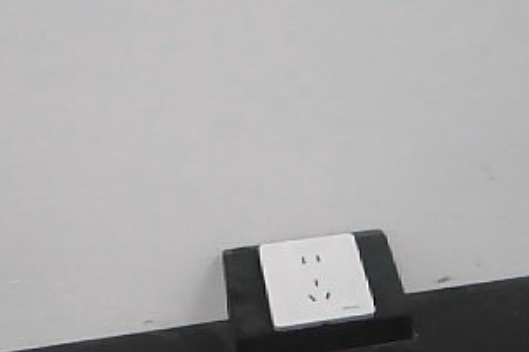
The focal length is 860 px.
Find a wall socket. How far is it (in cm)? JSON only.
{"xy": [316, 279], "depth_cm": 72.7}
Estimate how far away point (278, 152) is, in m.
0.744
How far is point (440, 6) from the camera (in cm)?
72.2
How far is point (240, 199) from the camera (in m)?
0.753
